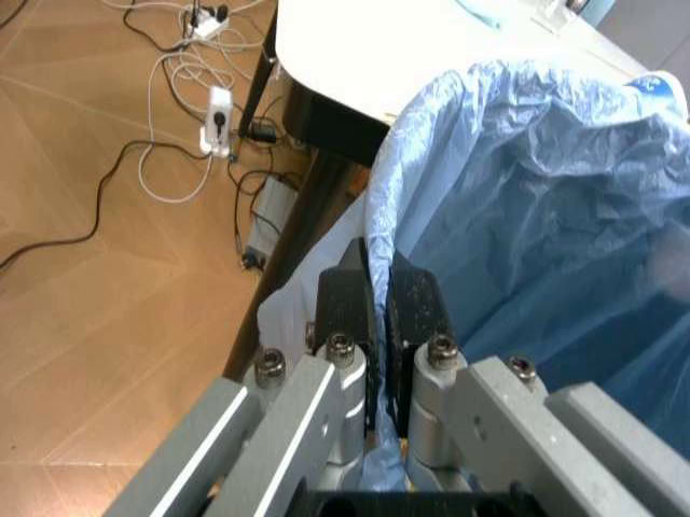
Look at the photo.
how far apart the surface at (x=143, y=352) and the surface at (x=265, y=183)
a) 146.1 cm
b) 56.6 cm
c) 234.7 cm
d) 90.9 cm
b

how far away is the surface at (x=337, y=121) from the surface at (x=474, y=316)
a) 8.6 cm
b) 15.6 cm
b

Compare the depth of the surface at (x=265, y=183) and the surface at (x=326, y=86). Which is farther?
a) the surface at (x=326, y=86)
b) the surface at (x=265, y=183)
b

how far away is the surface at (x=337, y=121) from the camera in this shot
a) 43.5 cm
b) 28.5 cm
b

